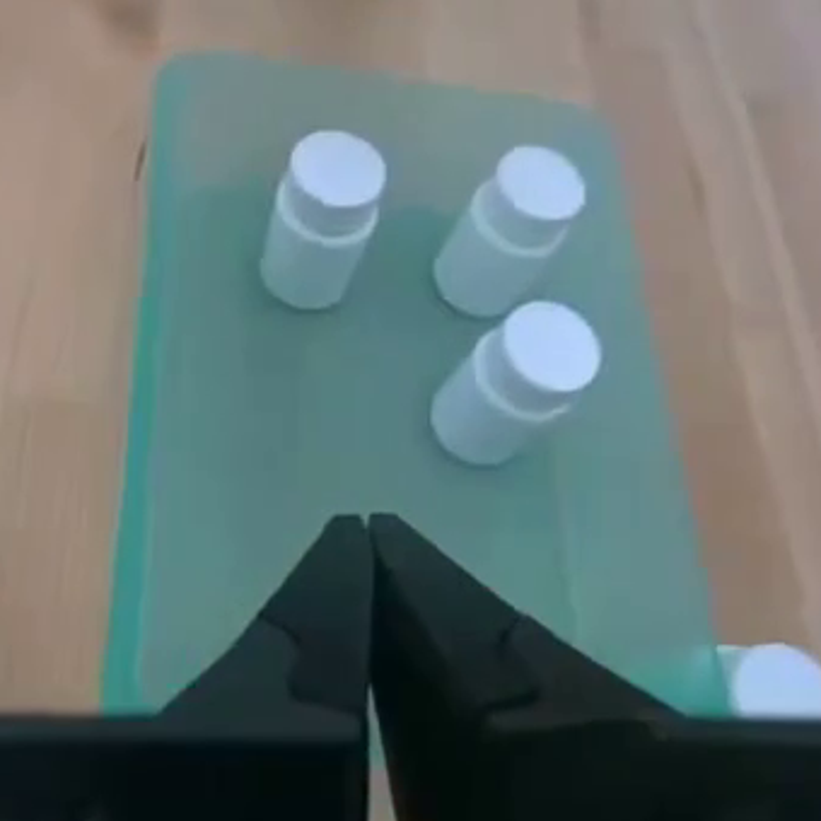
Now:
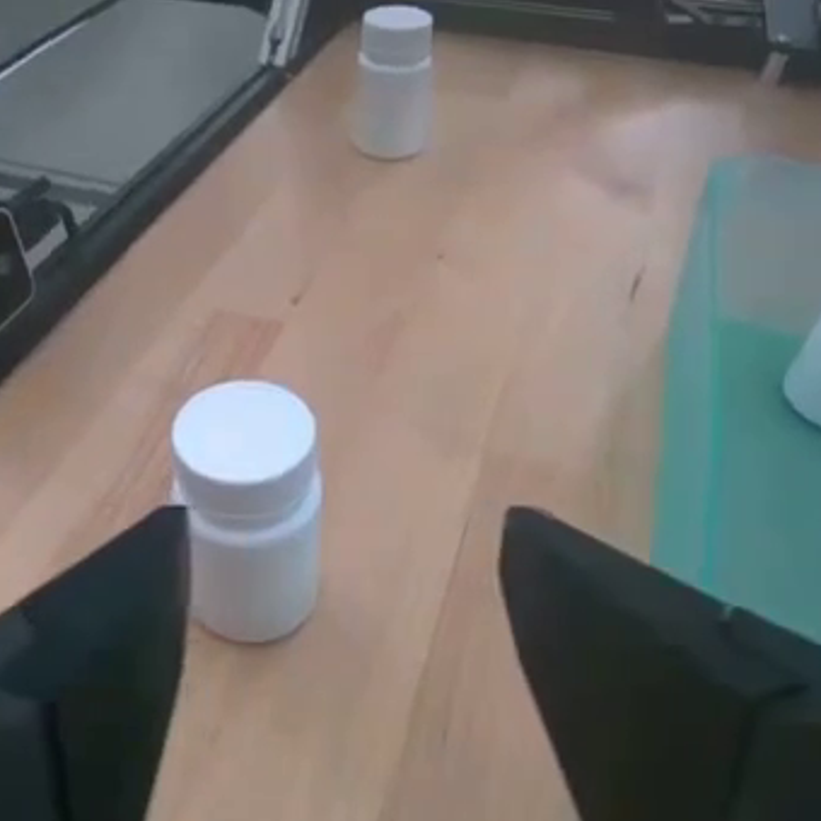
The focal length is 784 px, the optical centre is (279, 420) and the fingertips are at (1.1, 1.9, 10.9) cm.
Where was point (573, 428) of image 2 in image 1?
[92, 347]
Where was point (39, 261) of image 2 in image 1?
out of view
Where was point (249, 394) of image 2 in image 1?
out of view
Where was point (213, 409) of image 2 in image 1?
out of view
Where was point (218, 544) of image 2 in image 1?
out of view
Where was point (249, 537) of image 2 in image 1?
out of view
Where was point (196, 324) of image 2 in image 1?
out of view
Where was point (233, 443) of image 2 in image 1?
out of view
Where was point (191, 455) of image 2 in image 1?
out of view
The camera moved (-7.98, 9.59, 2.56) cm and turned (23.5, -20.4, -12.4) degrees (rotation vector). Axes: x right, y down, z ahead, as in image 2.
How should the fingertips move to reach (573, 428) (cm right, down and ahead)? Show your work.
Same point in image 1: (92, 347)
Lens distortion: small
Corrected for the turn = (92, 347) rotated by (-23.5, 20.4, 12.4) degrees = (359, 668)
Parallax in y = 668 - 428 = 240 px
Pixels from centre = 668 - 420 = 248 px
Depth = (focal length * move down - pixels from centre * move ahead) / parallax = (784 * 9.59 - 248 * 2.56) / 240 = (7518.56 - 634.88) / 240 = 6883.68 / 240 = 28.7 cm
Right of the camera = (x - centre x) * depth / focal length = (573 - 279) * 28.7 / 784 = 10.8 cm
Down from the camera = (y - centre y) * depth / focal length = (428 - 420) * 28.7 / 784 = 0.3 cm
From the fingertips = (right, down, depth) - fingertips = (10.8, 0.3, 28.7) - (1.1, 1.9, 10.9) = (9.7, -1.6, 17.8) cm
If I closed now, would that point be between the fingertips? no
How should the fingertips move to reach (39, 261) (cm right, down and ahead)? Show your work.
Same point in image 1: out of view, so can't triangulate
Depth ≈ 32.9 cm
Right of the camera = (x - centre x) * depth / focal length = (39 - 279) * 32.9 / 784 = -10.1 cm
Down from the camera = (y - centre y) * depth / focal length = (261 - 420) * 32.9 / 784 = -6.7 cm
From the fingertips = (right, down, depth) - fingertips = (-10.1, -6.7, 32.9) - (1.1, 1.9, 10.9) = (-11.2, -8.6, 22.0) cm
If I closed now, would that point be between the fingertips? no
